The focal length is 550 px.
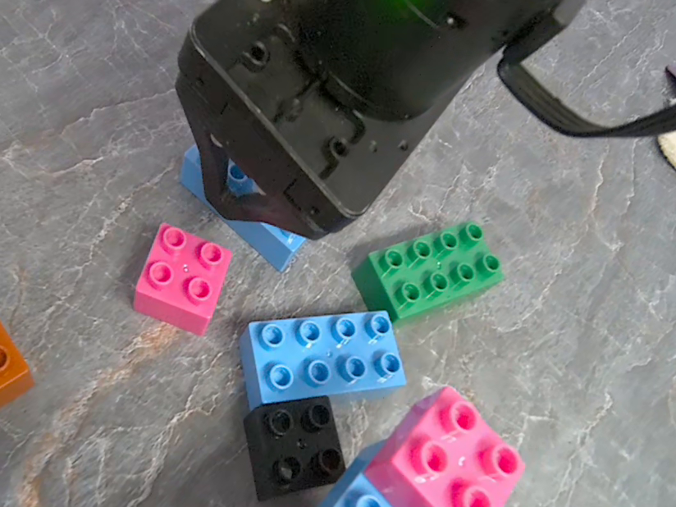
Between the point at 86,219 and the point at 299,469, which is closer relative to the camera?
the point at 299,469

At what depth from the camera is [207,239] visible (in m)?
0.251

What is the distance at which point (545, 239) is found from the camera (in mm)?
335

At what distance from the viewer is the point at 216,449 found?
0.209 m

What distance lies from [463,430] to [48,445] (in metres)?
0.145

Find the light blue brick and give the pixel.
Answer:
[276, 242]

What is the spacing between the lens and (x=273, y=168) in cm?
16.5

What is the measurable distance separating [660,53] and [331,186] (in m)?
0.400

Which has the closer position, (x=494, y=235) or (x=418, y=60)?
(x=418, y=60)

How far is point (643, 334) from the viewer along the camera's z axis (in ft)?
1.085

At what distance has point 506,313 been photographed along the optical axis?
30.0 cm

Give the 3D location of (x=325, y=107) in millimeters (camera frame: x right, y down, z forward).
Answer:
(-5, -38, 166)

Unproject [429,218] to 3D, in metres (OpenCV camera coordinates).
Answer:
(0.045, -0.015, 0.310)

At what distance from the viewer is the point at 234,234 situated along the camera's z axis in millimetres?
258

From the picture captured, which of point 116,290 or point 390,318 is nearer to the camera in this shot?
point 116,290

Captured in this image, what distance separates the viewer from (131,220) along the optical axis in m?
0.239

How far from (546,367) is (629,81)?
23.6 centimetres

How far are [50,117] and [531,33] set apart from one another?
0.203 m
